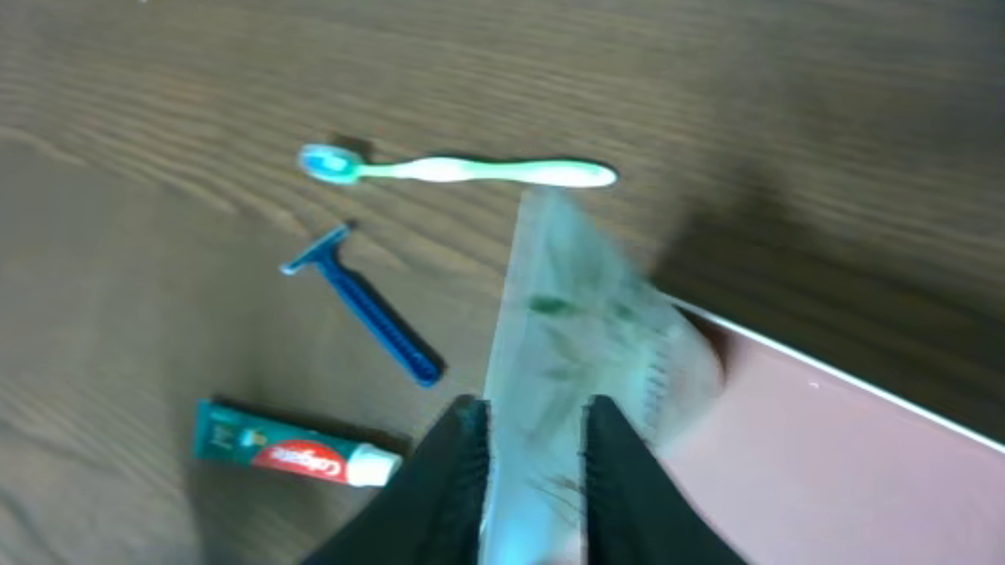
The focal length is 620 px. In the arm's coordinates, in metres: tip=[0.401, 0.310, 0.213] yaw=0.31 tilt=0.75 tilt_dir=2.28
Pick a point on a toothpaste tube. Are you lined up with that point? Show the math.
Toothpaste tube: at (241, 438)
Going straight down, the gripper lands at: (682, 400)
Gap right in the picture ≈ -0.248 m
Gap up in the picture ≈ -0.027 m
Picture right, in the arm's axes = (cos(yaw), sin(yaw)) = (cos(0.31), sin(0.31)) = (0.952, 0.305)
Picture up, in the arm's axes = (-sin(yaw), cos(yaw)) = (-0.305, 0.952)
Move = gap right × picture right + gap up × picture up = -0.248 × (0.952, 0.305) + (-0.027) × (-0.305, 0.952) = (-0.228, -0.101) m
New position = tip + move = (0.401, 0.310) + (-0.228, -0.101) = (0.173, 0.209) m
Length of the move = √((-0.228)² + (-0.101)²) = 0.249 m
Lined up (within 0.02 m)? 0.249 ≥ 0.02, so no
